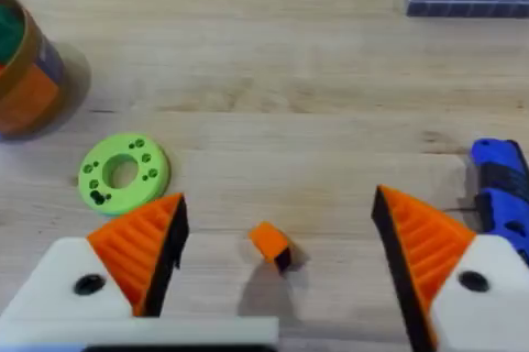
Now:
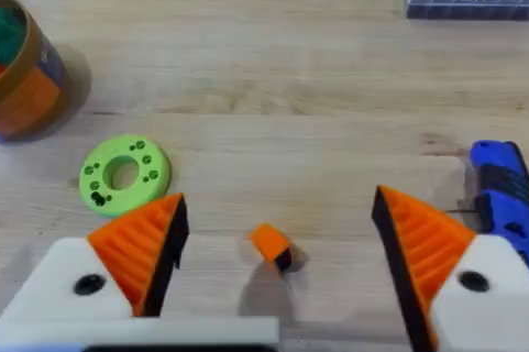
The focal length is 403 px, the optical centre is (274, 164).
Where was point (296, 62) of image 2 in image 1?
[296, 60]
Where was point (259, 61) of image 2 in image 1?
[258, 59]
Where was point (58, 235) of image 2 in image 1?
[58, 235]
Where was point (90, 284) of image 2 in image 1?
on the gripper
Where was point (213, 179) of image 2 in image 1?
[213, 178]
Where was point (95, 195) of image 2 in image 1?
[94, 193]
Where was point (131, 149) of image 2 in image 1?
[130, 147]
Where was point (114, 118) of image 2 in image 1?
[114, 116]
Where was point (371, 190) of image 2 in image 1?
[371, 189]
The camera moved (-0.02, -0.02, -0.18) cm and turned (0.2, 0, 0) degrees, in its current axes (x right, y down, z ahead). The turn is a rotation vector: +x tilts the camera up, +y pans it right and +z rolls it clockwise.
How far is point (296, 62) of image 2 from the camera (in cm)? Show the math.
Match in image 1: (296, 60)
Lens distortion: small
Corrected for the turn = (296, 60) rotated by (-0.2, 0, 0) degrees = (296, 61)
Disparity in y = 61 - 62 = -1 px, too small to triangulate
Estimated depth: about 47.0 cm
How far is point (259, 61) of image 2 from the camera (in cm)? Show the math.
Match in image 1: (258, 59)
Lens distortion: small
Corrected for the turn = (258, 59) rotated by (-0.2, 0, 0) degrees = (258, 61)
Disparity in x = 258 - 259 = -1 px, too small to triangulate
Estimated depth: about 47.4 cm
